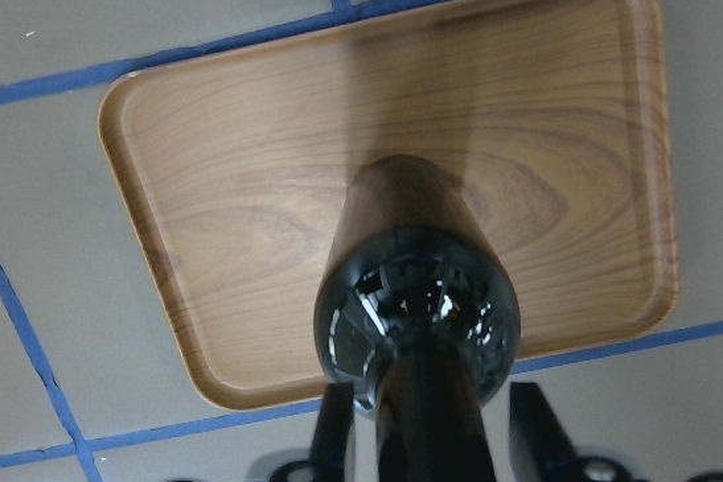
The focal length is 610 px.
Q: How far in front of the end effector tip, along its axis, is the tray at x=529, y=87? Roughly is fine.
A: 8 in
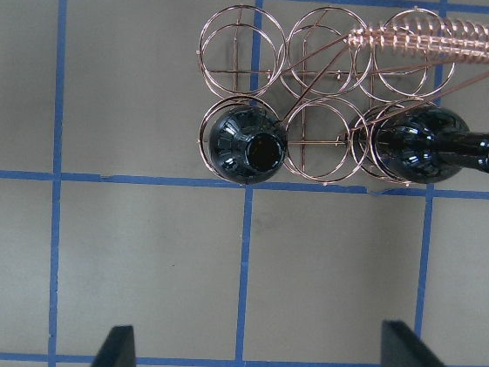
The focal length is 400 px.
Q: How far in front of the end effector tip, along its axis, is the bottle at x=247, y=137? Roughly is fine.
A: 5 in
